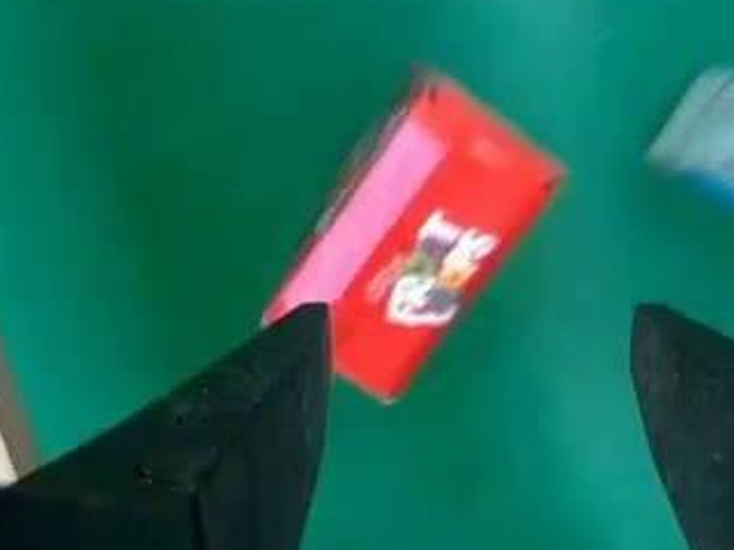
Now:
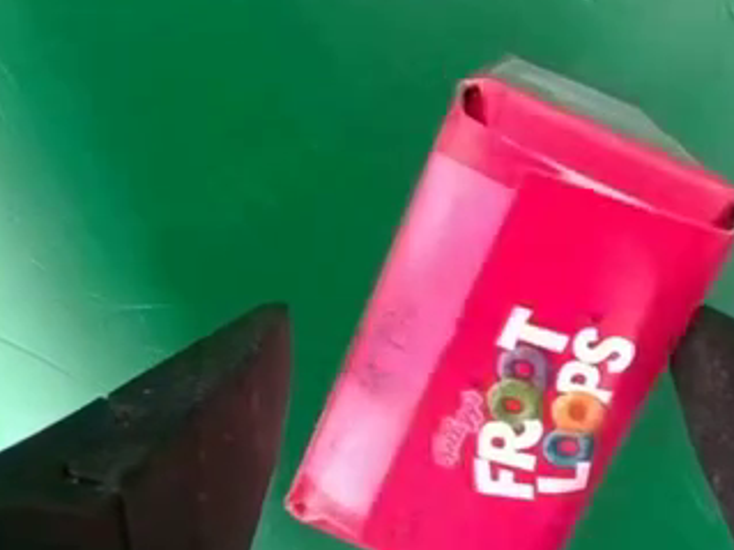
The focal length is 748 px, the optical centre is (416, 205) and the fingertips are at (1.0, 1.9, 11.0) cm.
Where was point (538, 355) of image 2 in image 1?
[440, 241]
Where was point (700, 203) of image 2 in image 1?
[541, 172]
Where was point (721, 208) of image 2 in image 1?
[551, 176]
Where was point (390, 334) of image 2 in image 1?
[357, 214]
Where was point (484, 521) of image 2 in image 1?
[387, 336]
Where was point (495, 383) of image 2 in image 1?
[413, 253]
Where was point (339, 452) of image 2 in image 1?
[309, 282]
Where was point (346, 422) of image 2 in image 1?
[316, 266]
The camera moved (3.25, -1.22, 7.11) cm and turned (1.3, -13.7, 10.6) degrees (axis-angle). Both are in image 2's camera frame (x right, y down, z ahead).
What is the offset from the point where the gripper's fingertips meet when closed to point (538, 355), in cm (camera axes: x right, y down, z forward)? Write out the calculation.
In image 1: (440, 241)
Lens distortion: small
With the camera's turn undone = (440, 241) rotated by (-1.3, 13.7, -10.6) degrees = (631, 237)
Shift in y = 237 - 355 = -118 px
Pixels from centre = 237 - 205 = 32 px
Depth = (focal length × move down - pixels from centre × move ahead) / shift = (748 × (-1.22) - 32 × 7.11) / (-118) = (-912.56 - 227.52) / (-118) = -1140.08 / (-118) = 9.7 cm
Right of the camera = (x - centre x) × depth / focal length = (538 - 416) × 9.7 / 748 = 1.6 cm
Down from the camera = (y - centre y) × depth / focal length = (355 - 205) × 9.7 / 748 = 1.9 cm
Offset = (right, down, depth) - fingertips = (1.6, 1.9, 9.7) - (1.0, 1.9, 11.0) = (0.6, 0.0, -1.3) cm
Between the fingers? yes
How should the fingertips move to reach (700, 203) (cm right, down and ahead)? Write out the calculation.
In image 1: (541, 172)
Lens distortion: small
With the camera's turn undone = (541, 172) rotated by (-1.3, 13.7, -10.6) degrees = (728, 146)
Shift in y = 146 - 203 = -57 px
Pixels from centre = 146 - 205 = -59 px
Depth = (focal length × move down - pixels from centre × move ahead) / shift = (748 × (-1.22) - (-59) × 7.11) / (-57) = (-912.56 - (-419.49)) / (-57) = -493.07 / (-57) = 8.7 cm
Right of the camera = (x - centre x) × depth / focal length = (700 - 416) × 8.7 / 748 = 3.3 cm
Down from the camera = (y - centre y) × depth / focal length = (203 - 205) × 8.7 / 748 = 0.0 cm
Offset = (right, down, depth) - fingertips = (3.3, 0.0, 8.7) - (1.0, 1.9, 11.0) = (2.3, -1.9, -2.3) cm
Between the fingers? no
